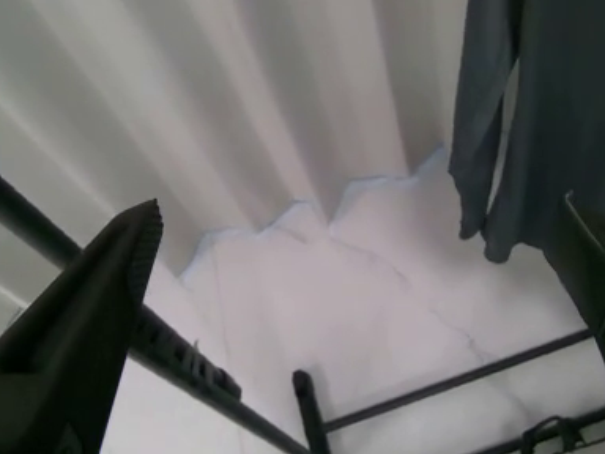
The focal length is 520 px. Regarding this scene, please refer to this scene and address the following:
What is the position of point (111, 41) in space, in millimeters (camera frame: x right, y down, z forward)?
(-340, -330, 918)

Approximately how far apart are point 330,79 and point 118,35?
42.8 centimetres

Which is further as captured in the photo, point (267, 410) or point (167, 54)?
point (267, 410)

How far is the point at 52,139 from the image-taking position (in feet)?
3.287

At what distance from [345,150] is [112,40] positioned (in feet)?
1.932

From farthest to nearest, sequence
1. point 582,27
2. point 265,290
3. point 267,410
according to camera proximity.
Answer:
point 265,290 > point 267,410 > point 582,27

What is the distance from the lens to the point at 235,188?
4.069 feet

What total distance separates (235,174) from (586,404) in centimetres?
87.0

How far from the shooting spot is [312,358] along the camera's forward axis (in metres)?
1.143

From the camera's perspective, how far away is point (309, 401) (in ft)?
3.480

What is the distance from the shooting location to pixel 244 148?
118.0 cm

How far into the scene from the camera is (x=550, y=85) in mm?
516

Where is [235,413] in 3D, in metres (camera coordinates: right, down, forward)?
(-0.081, 0.231, 0.631)

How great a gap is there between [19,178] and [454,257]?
3.161 feet

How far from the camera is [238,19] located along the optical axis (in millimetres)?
893

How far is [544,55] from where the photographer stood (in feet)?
1.633

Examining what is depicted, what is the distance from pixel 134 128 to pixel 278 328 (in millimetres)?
552

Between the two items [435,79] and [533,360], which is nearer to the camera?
[533,360]

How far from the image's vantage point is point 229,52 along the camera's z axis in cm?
97.0

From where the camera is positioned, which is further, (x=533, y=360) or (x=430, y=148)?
(x=430, y=148)

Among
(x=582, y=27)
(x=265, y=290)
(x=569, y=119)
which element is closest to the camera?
(x=582, y=27)

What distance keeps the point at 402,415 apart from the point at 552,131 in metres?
0.671

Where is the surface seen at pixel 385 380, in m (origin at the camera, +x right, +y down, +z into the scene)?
(0.175, 0.324, 1.070)
